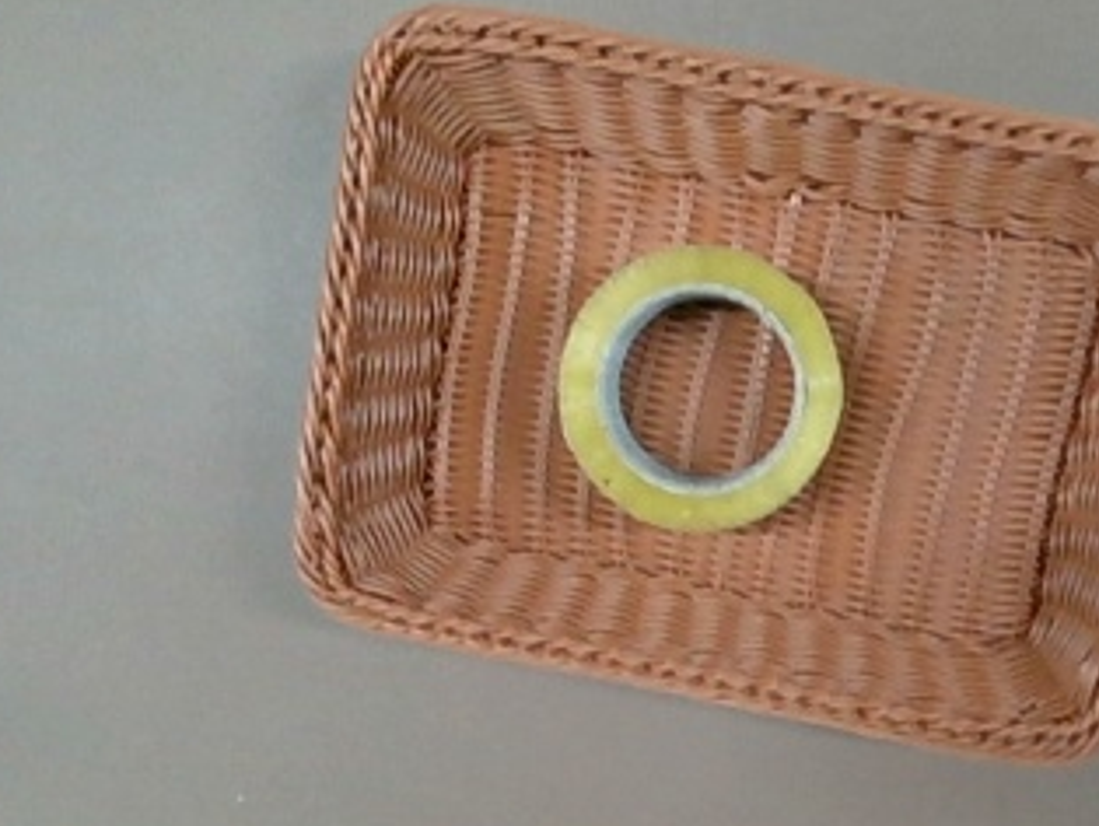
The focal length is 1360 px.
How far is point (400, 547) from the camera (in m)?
0.587
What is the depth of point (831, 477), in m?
0.594
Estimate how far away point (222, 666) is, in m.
0.623
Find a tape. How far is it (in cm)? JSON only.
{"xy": [680, 278], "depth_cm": 54.2}
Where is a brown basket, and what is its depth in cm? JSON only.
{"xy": [1016, 271], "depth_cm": 57.6}
